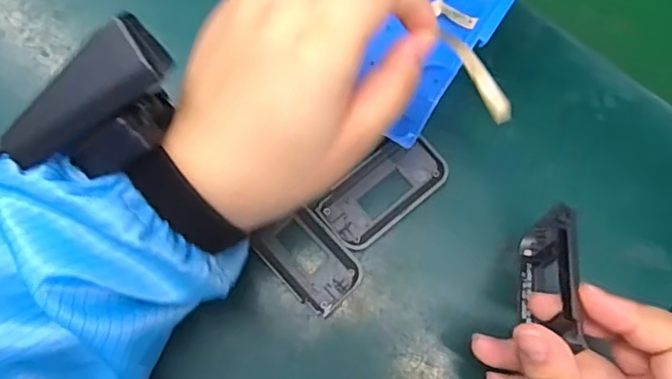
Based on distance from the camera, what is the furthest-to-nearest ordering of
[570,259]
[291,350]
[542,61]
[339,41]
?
[542,61]
[291,350]
[570,259]
[339,41]

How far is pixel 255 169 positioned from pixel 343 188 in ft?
0.388

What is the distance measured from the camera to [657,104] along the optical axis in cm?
35.7

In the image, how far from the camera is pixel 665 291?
1.096 feet

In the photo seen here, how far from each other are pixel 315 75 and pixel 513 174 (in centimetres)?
17.9

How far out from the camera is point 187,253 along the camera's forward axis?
0.796 ft

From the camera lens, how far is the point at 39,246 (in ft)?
0.769

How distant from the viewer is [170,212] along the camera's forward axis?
24.4 centimetres

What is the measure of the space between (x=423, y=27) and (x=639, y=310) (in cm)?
14.6

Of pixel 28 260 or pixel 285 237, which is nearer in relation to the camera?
pixel 28 260

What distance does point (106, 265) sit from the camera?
0.794ft

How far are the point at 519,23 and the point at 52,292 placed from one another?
0.305 metres

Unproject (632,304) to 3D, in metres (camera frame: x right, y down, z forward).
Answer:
(0.121, 0.047, 0.241)

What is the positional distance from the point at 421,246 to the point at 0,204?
211mm

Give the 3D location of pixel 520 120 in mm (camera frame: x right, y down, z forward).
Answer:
(111, -42, 354)

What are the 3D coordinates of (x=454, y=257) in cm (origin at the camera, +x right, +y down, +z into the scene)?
(6.8, 3.9, 33.7)

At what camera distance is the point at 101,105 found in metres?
0.223

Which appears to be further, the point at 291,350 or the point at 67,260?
the point at 291,350

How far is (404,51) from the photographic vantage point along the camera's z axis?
0.250 meters

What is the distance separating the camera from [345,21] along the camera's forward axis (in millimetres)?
220

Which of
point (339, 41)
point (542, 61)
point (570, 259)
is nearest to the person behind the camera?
point (339, 41)

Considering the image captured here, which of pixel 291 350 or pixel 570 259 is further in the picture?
pixel 291 350

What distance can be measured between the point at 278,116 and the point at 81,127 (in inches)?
3.03
